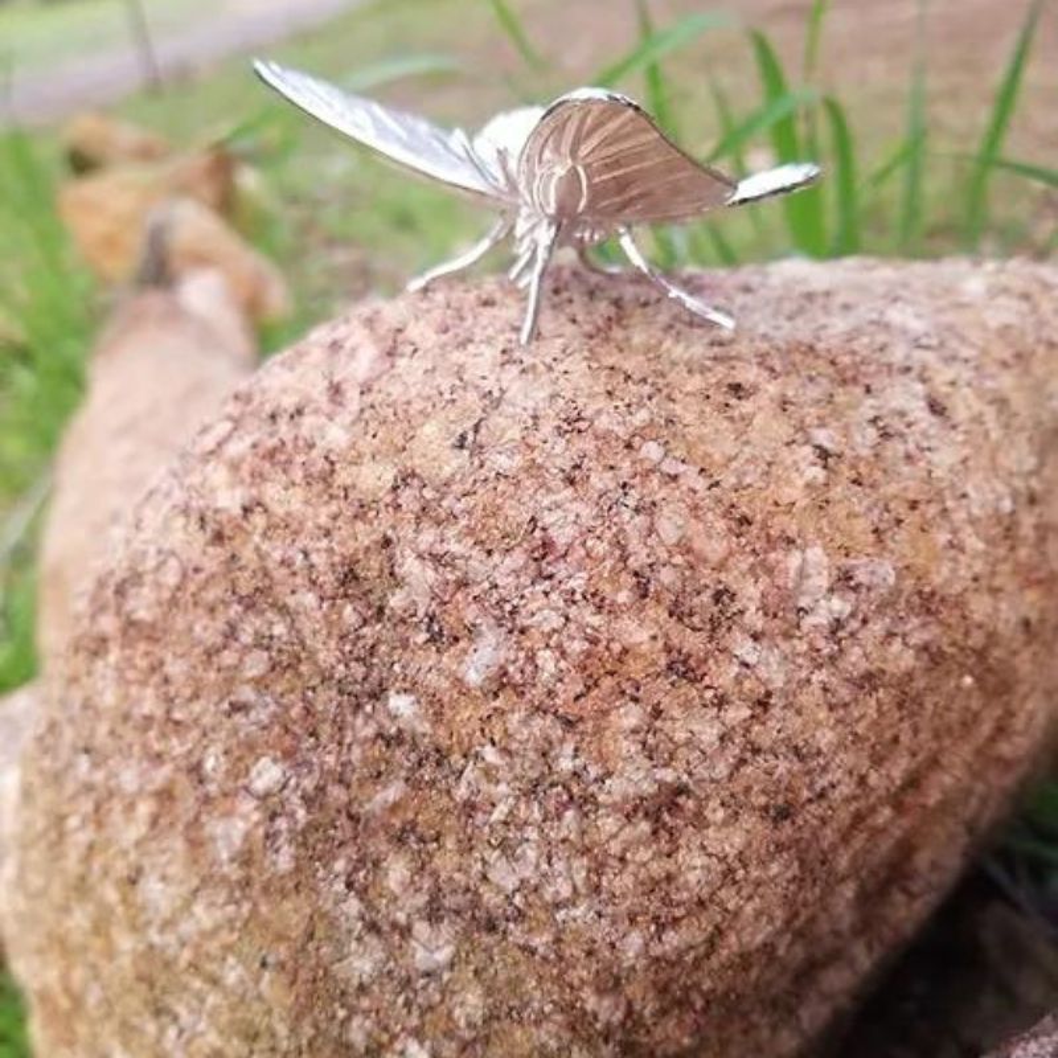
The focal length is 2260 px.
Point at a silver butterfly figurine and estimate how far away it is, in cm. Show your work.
Pixel: (548, 176)
Opposite edges: (258, 73), (813, 180)
Apparent span = sqrt((813 - 258)**2 + (180 - 73)**2) = 565 px
Actual span ~ 6.8 cm
Depth = focal length * actual span / apparent span = 2260 * 6.8 / 565 = 27.2 cm
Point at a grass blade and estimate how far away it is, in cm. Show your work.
Pixel: (790, 151)
Opposite edges: (755, 29), (813, 254)
Apparent span = sqrt((813 - 755)**2 + (254 - 29)**2) = 232 px
Actual span ~ 3.8 cm
Depth = focal length * actual span / apparent span = 2260 * 3.8 / 232 = 37.0 cm
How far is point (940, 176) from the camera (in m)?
0.503
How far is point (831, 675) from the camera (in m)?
0.257
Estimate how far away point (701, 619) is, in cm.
25.7
